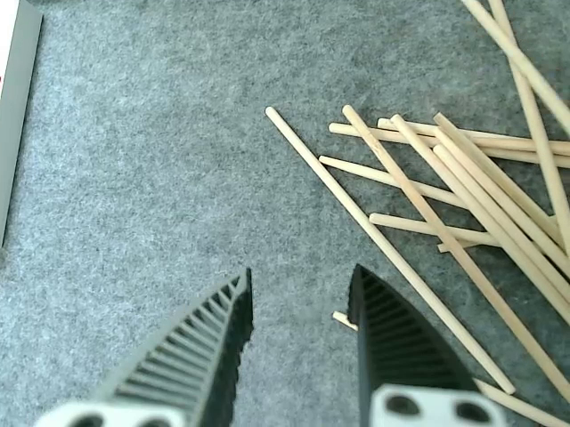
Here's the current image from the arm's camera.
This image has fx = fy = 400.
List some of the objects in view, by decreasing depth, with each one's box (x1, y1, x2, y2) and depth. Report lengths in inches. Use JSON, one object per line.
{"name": "white box", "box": [0, 0, 42, 246], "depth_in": 11.6}
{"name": "thin wooden stick", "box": [329, 123, 570, 168], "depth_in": 9.1}
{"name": "thin wooden stick", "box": [369, 213, 500, 246], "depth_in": 8.5}
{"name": "thin wooden stick", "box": [332, 311, 358, 331], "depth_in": 8.4}
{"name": "thin wooden stick", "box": [319, 156, 466, 208], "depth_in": 8.3}
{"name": "thin wooden stick", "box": [378, 118, 570, 156], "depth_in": 8.1}
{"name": "thin wooden stick", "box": [436, 129, 570, 302], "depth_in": 7.8}
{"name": "thin wooden stick", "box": [461, 0, 570, 135], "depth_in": 7.8}
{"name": "thin wooden stick", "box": [434, 113, 563, 245], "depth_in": 7.8}
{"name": "thin wooden stick", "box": [434, 146, 570, 325], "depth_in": 7.6}
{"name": "thin wooden stick", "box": [489, 0, 570, 254], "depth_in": 7.4}
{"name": "thin wooden stick", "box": [394, 116, 570, 400], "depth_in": 7.3}
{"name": "thin wooden stick", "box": [474, 379, 570, 427], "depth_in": 7.3}

